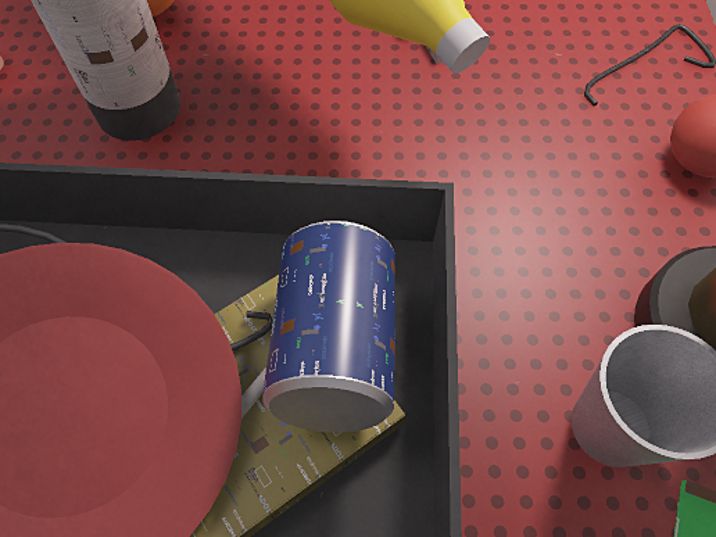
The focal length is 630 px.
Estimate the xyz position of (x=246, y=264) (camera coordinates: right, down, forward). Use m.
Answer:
(-0.086, -0.003, 0.480)

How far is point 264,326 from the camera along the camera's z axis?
423 millimetres

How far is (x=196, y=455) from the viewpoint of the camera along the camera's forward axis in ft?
1.230

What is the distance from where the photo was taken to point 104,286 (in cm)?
38.9

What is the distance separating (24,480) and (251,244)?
0.221 metres

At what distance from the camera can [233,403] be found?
38.5 cm

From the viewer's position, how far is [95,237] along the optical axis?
19.27 inches

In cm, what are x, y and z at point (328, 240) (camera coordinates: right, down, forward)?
(-1.8, -1.7, 37.2)

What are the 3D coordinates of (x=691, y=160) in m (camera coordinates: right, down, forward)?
(0.261, -0.085, 0.497)

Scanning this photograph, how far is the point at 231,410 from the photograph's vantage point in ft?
1.259

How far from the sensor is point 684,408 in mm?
390

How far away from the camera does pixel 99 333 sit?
38.7 cm

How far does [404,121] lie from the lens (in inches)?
21.62
